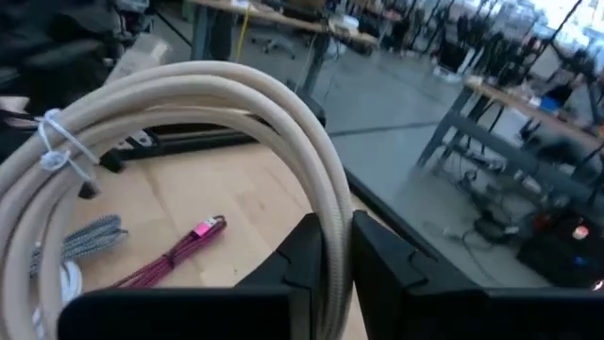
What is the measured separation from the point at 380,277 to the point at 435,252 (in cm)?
45.0

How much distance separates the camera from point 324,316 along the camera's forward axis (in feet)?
0.32

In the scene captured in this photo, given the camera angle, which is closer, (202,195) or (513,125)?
(202,195)

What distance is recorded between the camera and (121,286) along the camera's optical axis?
0.916ft

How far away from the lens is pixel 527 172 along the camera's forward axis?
2225 mm

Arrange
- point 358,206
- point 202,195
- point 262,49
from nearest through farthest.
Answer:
1. point 202,195
2. point 358,206
3. point 262,49

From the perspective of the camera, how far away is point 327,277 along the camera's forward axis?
0.10 meters

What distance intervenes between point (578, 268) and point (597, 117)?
3.593 feet

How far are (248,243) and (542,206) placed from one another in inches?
111.03

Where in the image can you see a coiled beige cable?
(190, 105)

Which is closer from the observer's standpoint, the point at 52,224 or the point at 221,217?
the point at 52,224

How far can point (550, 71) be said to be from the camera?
228.8 cm

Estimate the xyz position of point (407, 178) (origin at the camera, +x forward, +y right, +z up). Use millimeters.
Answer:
(2536, 864, -65)

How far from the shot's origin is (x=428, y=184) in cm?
258.8

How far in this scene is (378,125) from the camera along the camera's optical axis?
3298mm

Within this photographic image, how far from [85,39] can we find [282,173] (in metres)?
0.35

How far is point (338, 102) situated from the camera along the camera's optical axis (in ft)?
11.34

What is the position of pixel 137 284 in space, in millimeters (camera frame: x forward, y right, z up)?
(285, -157, -107)
